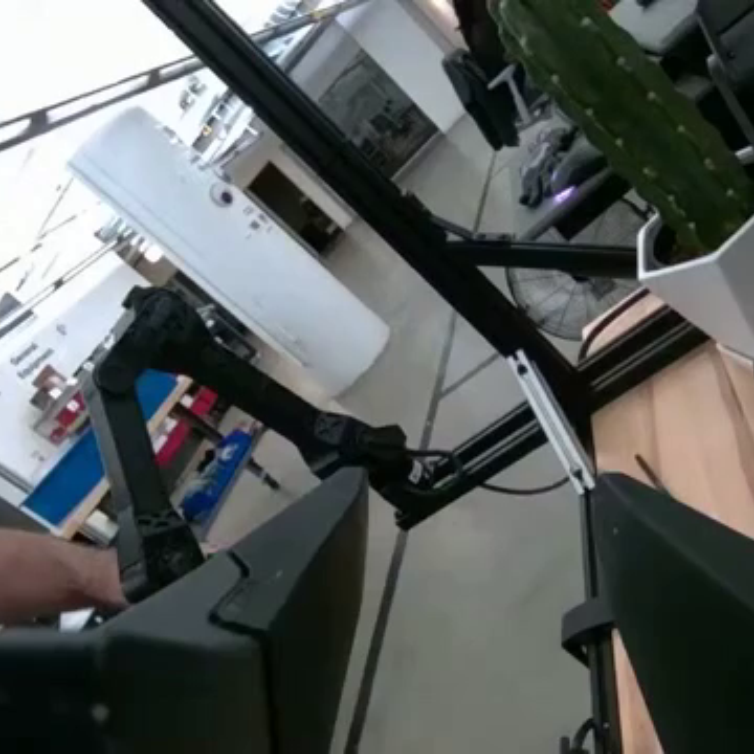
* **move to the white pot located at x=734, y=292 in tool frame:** Right: 8.4 inches, then down: 2.1 inches, then forward: 14.9 inches.
